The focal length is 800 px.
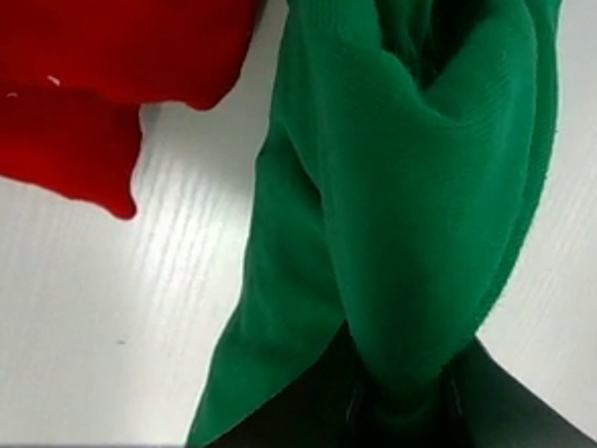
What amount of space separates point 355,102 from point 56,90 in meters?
0.180

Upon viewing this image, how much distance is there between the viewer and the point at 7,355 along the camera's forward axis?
34.1 centimetres

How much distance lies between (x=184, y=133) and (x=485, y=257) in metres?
0.209

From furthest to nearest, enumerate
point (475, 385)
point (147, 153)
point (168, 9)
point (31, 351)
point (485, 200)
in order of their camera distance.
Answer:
point (31, 351), point (147, 153), point (168, 9), point (485, 200), point (475, 385)

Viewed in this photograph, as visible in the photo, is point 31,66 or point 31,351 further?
point 31,351

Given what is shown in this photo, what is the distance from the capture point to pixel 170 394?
36.6 centimetres

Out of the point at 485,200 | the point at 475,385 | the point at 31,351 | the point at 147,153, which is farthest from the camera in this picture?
the point at 31,351

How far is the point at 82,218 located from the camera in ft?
1.049

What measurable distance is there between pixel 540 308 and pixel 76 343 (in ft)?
0.702

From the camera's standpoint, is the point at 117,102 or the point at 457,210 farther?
the point at 117,102

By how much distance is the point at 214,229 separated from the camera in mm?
333

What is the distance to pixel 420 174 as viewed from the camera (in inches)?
4.41

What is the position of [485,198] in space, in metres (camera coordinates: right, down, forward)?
(0.028, -0.004, 0.118)

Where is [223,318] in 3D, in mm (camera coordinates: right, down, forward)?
(-31, 41, 353)

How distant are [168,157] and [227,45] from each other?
0.201 ft

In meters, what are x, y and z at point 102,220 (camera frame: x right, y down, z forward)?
(-0.074, -0.001, 0.322)

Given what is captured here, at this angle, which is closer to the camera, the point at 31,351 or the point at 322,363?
the point at 322,363

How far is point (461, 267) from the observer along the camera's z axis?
0.377 ft

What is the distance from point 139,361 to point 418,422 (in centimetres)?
26.1

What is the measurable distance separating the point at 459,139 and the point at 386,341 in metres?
0.031

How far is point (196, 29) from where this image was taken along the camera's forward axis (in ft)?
0.864

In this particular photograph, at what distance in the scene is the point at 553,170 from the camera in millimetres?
350

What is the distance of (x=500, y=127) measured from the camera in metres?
0.119
